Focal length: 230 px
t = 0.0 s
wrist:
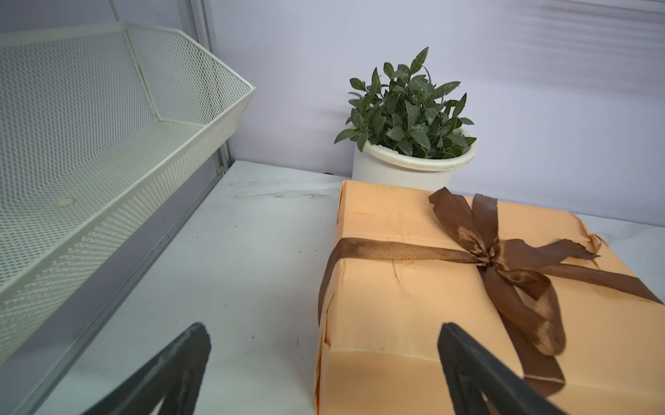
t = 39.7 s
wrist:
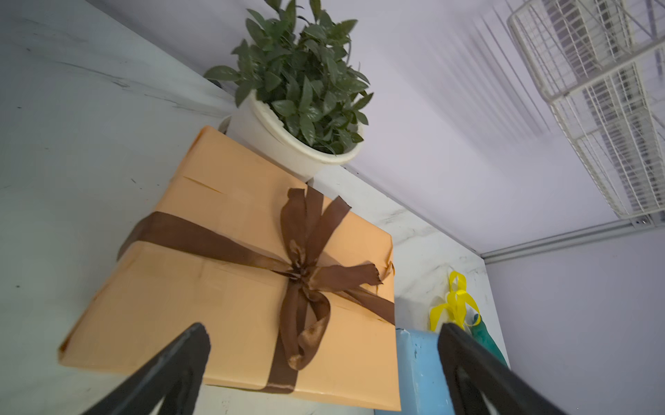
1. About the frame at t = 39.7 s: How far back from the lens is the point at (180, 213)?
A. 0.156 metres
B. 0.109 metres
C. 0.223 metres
A. 0.156 metres
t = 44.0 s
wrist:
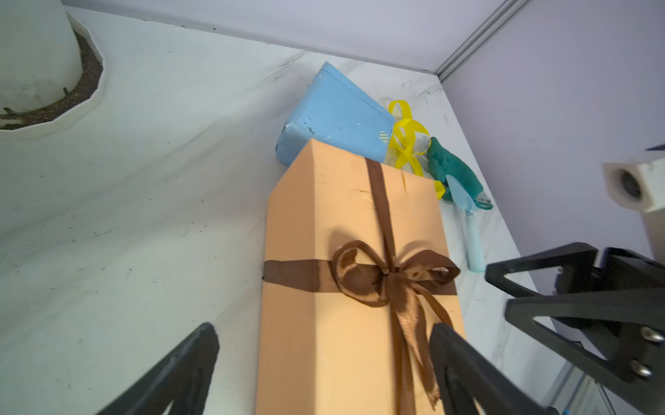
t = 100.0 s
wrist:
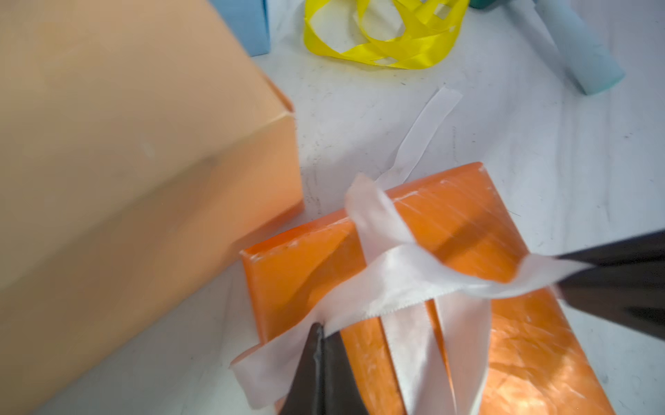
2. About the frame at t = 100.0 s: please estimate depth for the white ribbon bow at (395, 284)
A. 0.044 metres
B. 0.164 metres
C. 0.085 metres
C. 0.085 metres
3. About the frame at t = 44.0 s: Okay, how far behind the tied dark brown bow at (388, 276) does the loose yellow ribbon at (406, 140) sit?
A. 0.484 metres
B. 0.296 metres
B. 0.296 metres
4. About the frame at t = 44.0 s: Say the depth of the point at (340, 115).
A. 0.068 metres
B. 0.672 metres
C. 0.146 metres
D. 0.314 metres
D. 0.314 metres
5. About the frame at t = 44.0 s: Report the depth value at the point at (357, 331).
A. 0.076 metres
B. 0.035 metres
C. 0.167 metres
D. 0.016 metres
C. 0.167 metres
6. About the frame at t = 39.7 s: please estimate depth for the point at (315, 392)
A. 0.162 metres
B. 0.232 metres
A. 0.162 metres
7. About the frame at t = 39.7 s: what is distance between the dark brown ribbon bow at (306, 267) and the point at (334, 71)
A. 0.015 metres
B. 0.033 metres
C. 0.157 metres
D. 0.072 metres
C. 0.157 metres
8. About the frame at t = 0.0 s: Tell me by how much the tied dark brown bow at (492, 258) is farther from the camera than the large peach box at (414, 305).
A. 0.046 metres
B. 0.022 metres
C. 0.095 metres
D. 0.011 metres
B. 0.022 metres
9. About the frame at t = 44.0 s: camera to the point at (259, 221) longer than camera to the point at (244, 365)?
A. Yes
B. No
A. Yes
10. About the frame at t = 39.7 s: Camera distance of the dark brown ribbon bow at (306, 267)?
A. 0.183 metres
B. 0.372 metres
A. 0.183 metres
